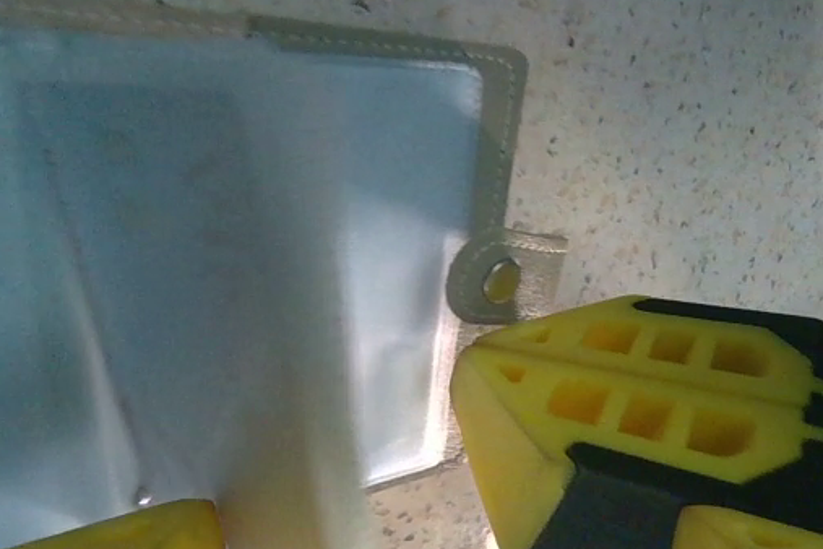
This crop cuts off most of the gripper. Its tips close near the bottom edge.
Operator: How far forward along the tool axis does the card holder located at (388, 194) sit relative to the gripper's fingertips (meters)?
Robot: 0.057 meters in the pointing direction.
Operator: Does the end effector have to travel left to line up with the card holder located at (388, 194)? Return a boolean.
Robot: True
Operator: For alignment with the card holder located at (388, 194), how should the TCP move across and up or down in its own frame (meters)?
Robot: It's 0.012 meters to the left and 0.035 meters up.
